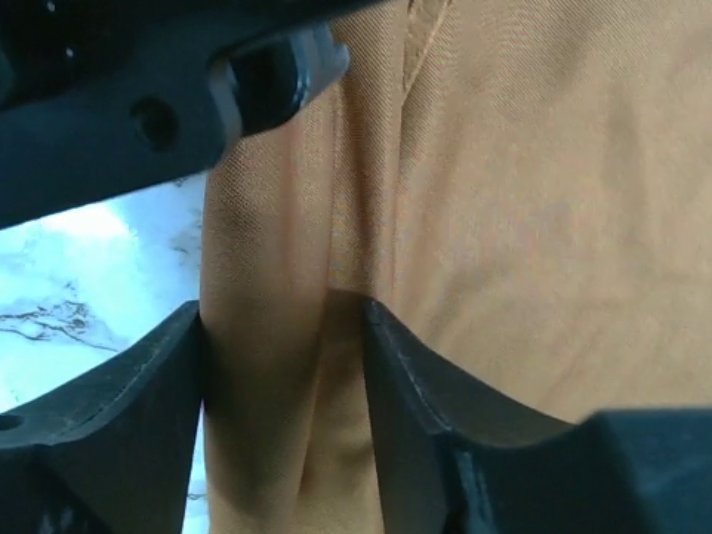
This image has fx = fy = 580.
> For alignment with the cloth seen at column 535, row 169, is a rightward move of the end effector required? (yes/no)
Yes.
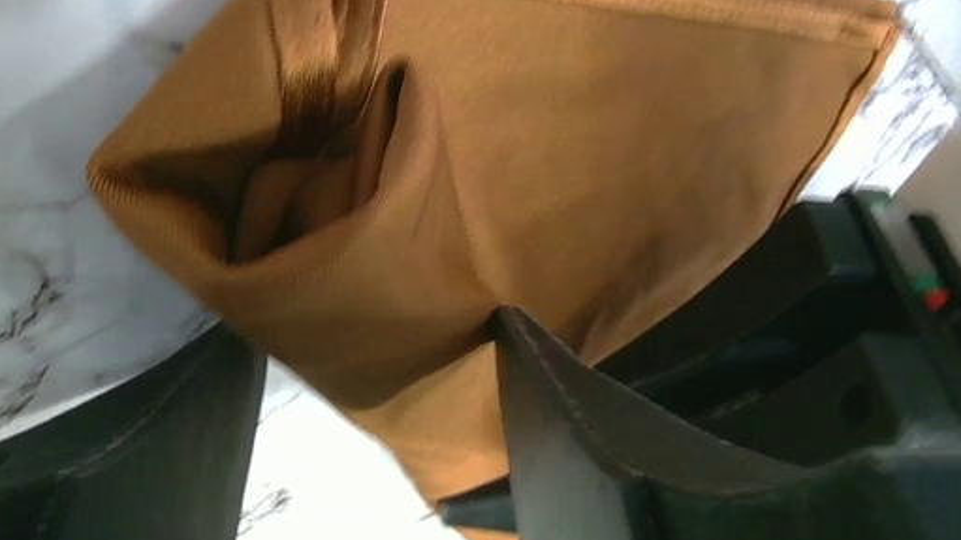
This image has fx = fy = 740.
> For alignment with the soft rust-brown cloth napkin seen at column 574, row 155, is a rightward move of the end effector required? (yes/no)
Yes.
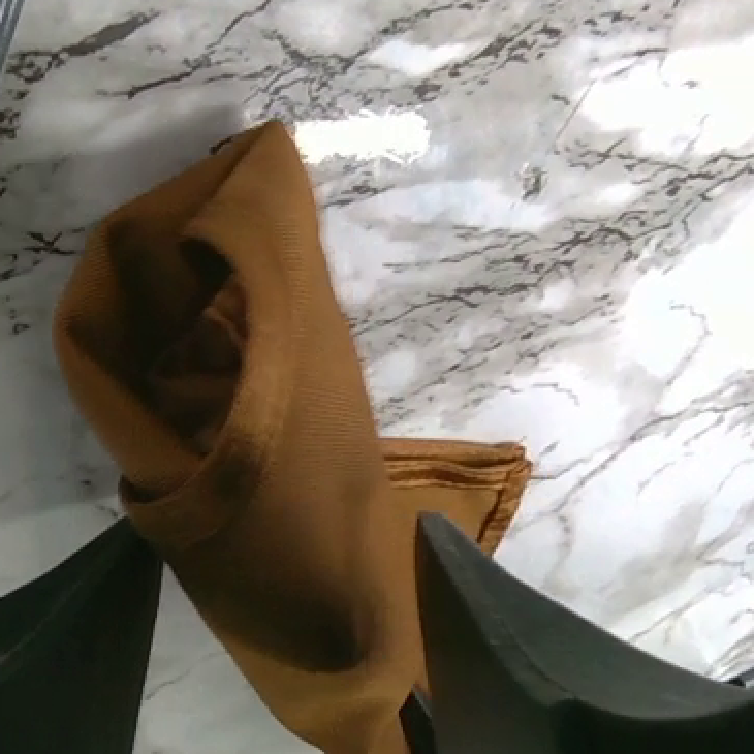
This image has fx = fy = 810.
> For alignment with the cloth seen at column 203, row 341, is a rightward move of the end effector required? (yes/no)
No.
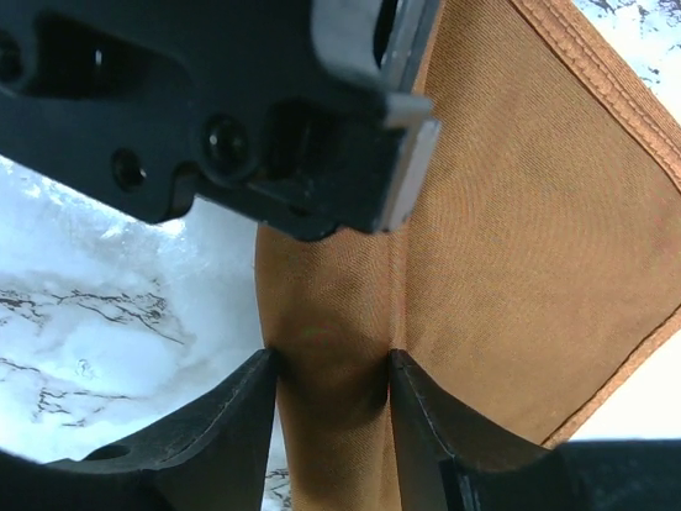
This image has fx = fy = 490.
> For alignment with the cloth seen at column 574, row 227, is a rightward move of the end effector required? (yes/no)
Yes.
